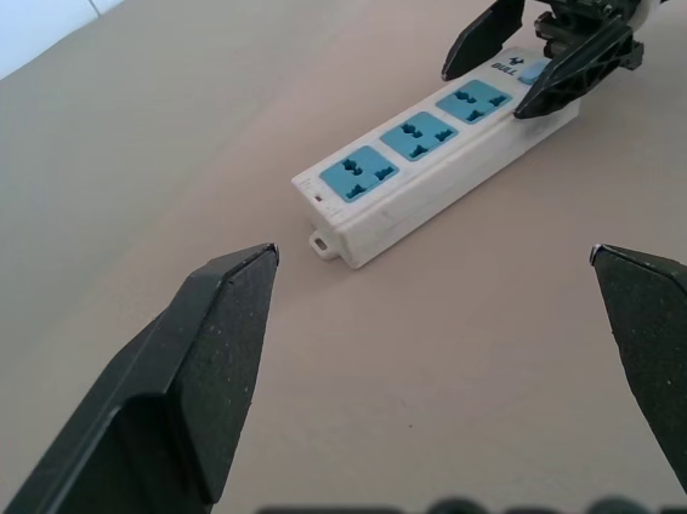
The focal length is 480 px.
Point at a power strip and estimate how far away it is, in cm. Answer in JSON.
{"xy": [373, 192], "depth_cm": 26.3}
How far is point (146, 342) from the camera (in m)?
0.06
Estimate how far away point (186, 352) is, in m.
0.06
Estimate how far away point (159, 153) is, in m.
0.41
